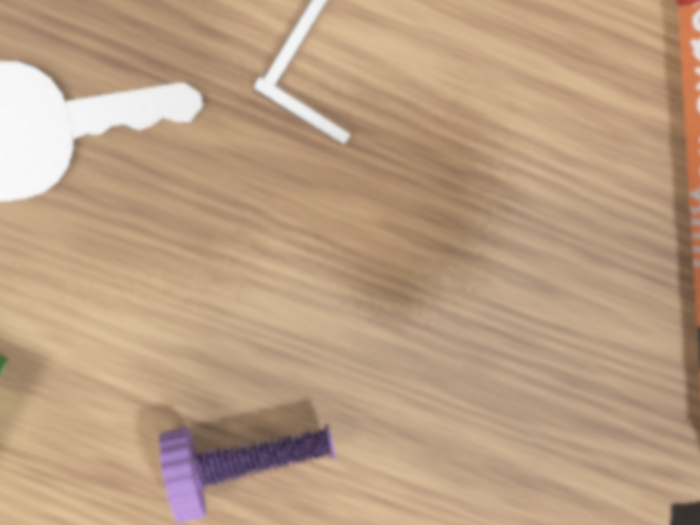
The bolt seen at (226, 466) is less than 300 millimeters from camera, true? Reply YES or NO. YES
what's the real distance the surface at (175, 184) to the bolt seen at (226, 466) 60 millimeters
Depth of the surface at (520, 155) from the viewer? 207 millimeters
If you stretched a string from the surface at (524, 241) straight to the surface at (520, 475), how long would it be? 54 millimeters
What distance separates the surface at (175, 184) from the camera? 198 millimeters
